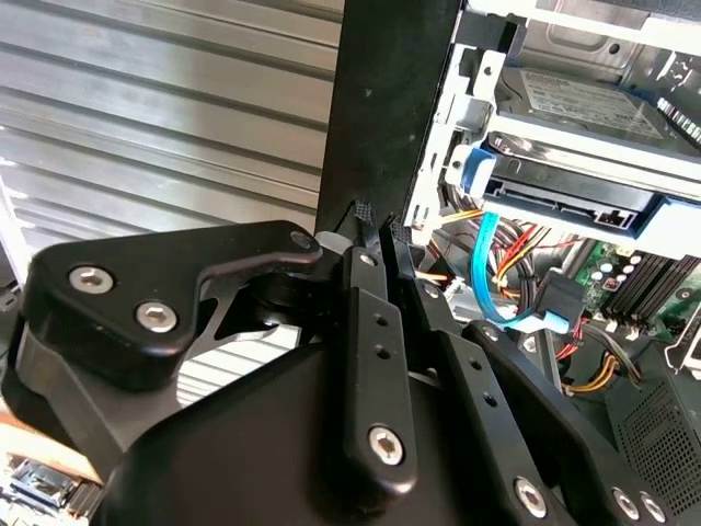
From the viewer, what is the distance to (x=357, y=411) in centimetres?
6.5

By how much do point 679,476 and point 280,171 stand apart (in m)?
0.389

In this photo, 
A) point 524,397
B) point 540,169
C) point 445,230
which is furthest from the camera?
point 445,230

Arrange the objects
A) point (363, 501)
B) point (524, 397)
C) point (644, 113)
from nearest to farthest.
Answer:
1. point (363, 501)
2. point (524, 397)
3. point (644, 113)

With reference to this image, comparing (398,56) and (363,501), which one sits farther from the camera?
(398,56)

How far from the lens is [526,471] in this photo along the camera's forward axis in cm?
7.0

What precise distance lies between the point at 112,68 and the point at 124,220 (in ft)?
0.522

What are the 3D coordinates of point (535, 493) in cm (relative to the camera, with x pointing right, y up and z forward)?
(2.9, -3.6, 6.6)

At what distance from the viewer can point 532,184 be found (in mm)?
175

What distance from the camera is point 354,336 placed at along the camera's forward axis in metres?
0.082

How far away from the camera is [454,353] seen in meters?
0.094

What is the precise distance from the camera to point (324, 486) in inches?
2.40

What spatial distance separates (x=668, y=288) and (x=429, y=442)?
347 millimetres

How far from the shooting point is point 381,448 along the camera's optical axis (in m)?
0.063

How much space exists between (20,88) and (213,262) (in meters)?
0.432

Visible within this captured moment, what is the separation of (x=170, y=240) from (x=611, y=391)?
1.524ft

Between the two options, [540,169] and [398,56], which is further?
[540,169]

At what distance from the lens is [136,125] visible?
383 mm

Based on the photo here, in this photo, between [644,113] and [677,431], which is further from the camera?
[677,431]

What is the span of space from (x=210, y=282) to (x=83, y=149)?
0.412 metres

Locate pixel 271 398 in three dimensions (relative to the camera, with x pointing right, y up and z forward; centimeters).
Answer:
(-1.3, -2.2, 7.0)

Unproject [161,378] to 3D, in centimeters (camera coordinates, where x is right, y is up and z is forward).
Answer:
(-2.9, -1.9, 6.8)

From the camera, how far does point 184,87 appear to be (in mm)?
352
